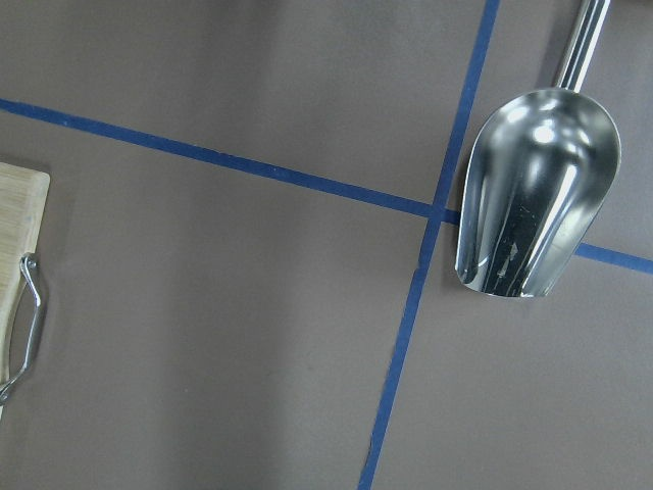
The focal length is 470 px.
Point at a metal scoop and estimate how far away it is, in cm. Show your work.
Position in the image: (536, 195)
Edges: (488, 119), (613, 181)
Size in pixels = √((613 − 488)² + (181 − 119)²) = 140 px
True size ≈ 9.1 cm
Distance from the camera = focal length × true size ÷ size in pixels = 470 × 9.1 ÷ 140 = 30.6 cm
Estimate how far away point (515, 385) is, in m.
0.356
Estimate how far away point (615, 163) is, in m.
0.309
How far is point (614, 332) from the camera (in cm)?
35.3
